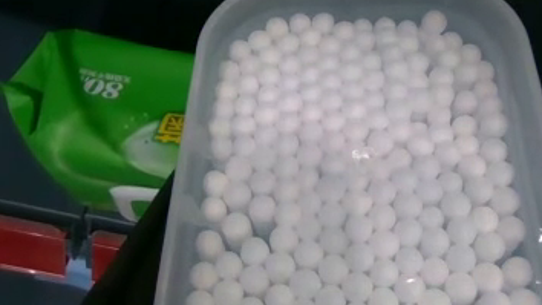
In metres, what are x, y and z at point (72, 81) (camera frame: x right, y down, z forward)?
(-0.086, -0.030, 0.226)

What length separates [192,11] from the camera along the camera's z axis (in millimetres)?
408

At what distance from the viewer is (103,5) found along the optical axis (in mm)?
392

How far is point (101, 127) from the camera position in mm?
217

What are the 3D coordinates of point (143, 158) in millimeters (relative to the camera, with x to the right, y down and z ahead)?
(-53, 3, 214)

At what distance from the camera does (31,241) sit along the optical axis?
30.6 cm

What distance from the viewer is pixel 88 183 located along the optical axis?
0.738 ft

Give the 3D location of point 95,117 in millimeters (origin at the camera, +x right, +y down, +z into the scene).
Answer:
(-74, -15, 219)

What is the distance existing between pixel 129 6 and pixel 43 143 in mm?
213

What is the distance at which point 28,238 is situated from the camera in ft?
0.998

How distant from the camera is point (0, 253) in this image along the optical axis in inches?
12.37

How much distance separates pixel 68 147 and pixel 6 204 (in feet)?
0.397

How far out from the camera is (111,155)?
0.702 ft

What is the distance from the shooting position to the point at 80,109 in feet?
0.713
